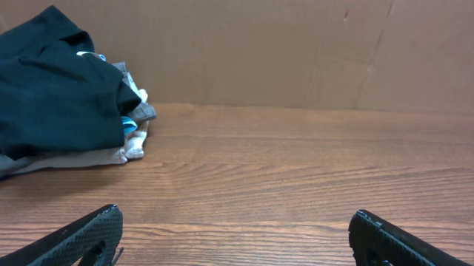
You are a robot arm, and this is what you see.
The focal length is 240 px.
Input: would 50cm of forward travel leave the gripper short of the grey garment @ x=144, y=114
Options: Yes | No
Output: No
Input: Robot, is the black garment @ x=67, y=97 under 10cm from your finger tips?
Options: Yes | No
Output: No
Input: State the lateral offset of the grey garment @ x=144, y=114 with respect to the gripper tips.
Options: left 16.0cm | right 16.0cm
Output: left 16.0cm
